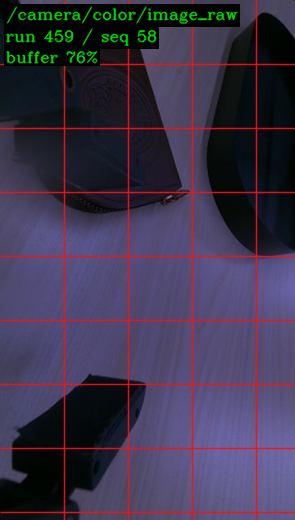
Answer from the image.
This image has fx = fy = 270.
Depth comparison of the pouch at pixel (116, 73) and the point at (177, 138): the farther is the point at (177, 138).
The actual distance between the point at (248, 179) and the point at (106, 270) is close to 19 centimeters.
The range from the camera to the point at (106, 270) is 16 centimeters.
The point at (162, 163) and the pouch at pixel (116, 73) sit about 6 centimeters from each other.
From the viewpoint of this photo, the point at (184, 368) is 19 centimeters away.
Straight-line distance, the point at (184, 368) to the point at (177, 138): 18 centimeters.
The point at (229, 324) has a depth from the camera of 22 centimeters.
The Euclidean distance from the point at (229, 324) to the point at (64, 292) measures 14 centimeters.
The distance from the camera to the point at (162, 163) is 17 centimeters.
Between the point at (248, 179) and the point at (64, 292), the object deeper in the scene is the point at (248, 179).
